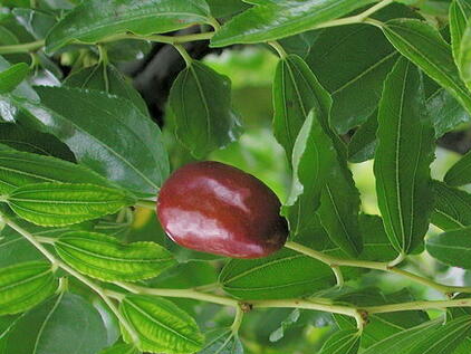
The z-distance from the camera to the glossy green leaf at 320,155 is 26 cm.
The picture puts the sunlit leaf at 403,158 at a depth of 28 cm.
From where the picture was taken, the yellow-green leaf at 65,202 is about 27 cm away.
